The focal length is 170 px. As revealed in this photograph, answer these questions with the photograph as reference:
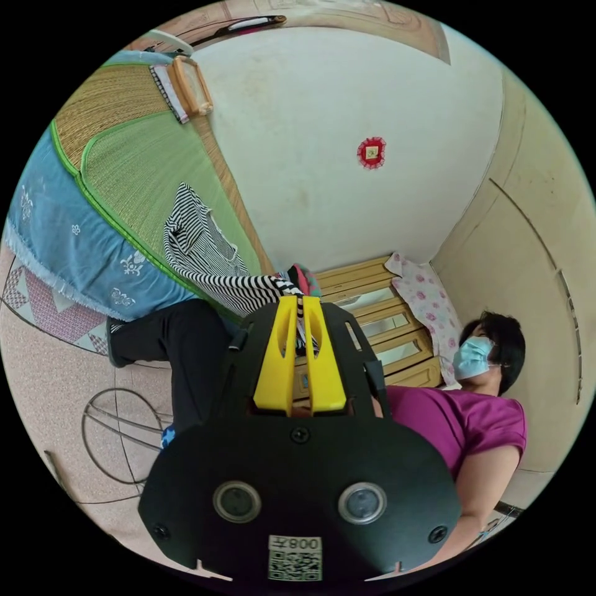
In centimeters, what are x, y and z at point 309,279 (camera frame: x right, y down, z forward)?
(13.0, -31.9, 245.4)

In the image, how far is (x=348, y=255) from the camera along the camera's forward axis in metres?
2.957

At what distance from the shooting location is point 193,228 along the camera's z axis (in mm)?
672

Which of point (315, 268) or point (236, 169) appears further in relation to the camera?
point (315, 268)

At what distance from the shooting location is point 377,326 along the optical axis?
271.5 centimetres

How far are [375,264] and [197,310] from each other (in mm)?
3155

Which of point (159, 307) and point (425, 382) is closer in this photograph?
point (159, 307)

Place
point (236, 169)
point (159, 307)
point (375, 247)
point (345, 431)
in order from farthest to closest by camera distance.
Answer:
point (375, 247) > point (236, 169) > point (159, 307) > point (345, 431)

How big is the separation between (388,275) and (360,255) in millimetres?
640

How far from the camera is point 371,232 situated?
2513 mm

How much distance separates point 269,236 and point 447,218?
10.479 ft

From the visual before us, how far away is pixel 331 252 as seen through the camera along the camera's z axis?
2819 mm

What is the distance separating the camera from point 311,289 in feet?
7.806

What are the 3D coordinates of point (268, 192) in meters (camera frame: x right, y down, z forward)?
(-0.353, -1.213, 1.700)

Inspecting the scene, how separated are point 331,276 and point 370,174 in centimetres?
182.9

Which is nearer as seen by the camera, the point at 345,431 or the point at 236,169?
the point at 345,431

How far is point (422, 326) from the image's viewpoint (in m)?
2.432

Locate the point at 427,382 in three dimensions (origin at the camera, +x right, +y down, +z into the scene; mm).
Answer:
(1918, 1214, 2048)

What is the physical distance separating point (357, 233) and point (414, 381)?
2420 mm

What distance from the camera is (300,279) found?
2.436 meters

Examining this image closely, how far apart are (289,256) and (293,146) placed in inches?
63.63

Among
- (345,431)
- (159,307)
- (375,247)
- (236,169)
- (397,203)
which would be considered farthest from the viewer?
(375,247)

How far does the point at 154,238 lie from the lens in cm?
43.8
